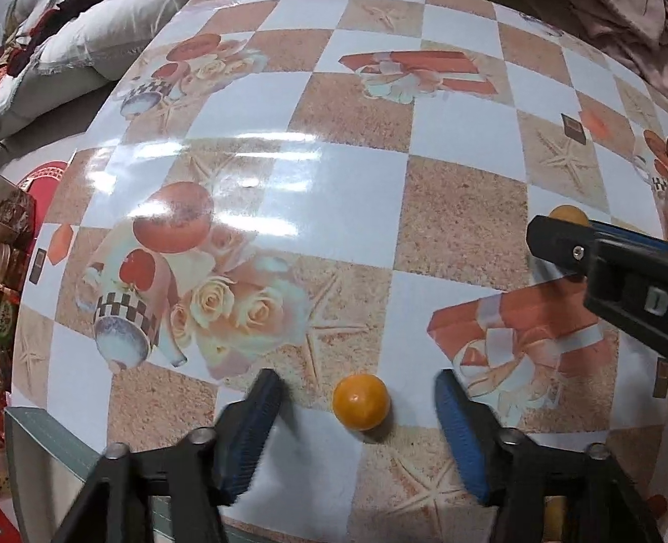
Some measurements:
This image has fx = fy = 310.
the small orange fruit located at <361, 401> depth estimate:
102 mm
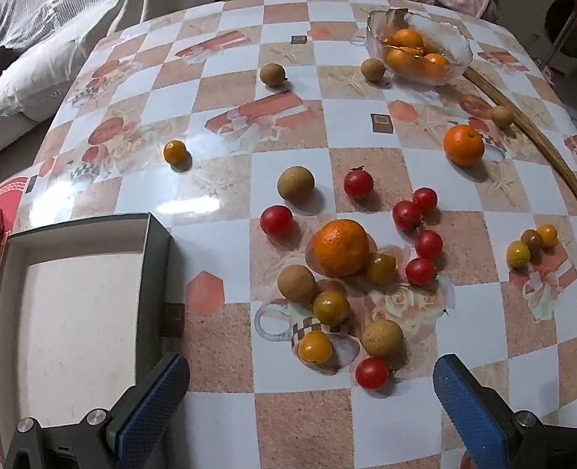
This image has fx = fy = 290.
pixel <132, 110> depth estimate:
292 mm
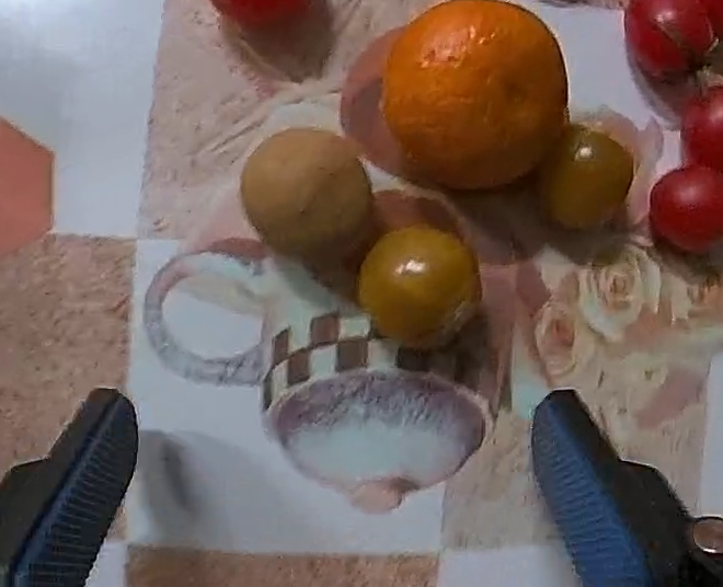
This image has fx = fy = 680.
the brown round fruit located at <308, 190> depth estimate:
117 mm
